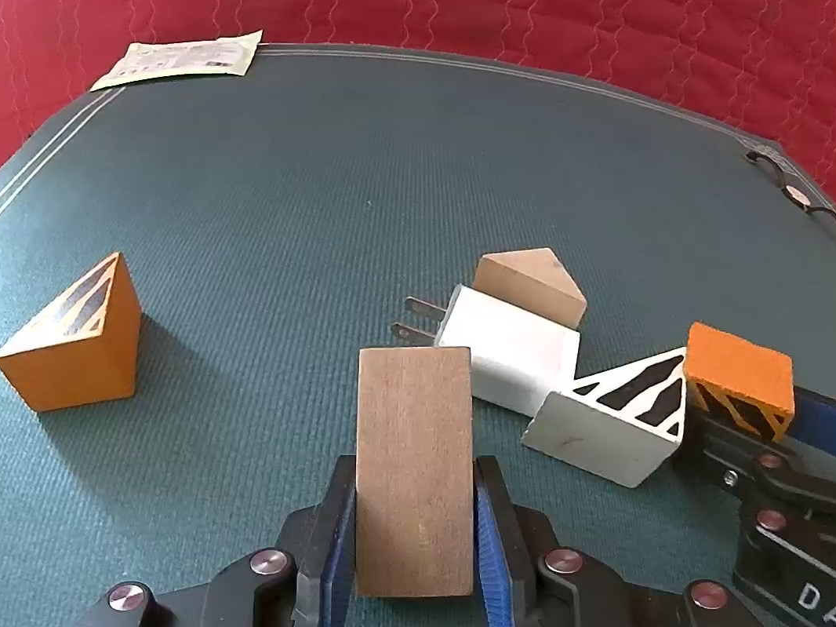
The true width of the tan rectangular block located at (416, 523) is 2.6 cm.
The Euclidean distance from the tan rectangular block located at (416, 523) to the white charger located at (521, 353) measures 6.2 cm.
